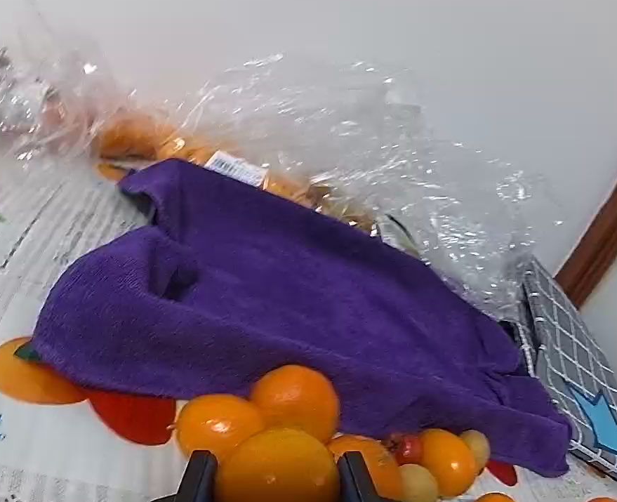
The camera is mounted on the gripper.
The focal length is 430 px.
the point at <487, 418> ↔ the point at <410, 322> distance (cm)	12
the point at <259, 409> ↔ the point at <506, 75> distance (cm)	60
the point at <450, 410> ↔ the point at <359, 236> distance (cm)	21
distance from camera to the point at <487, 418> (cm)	24
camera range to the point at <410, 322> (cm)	35
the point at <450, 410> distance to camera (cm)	23
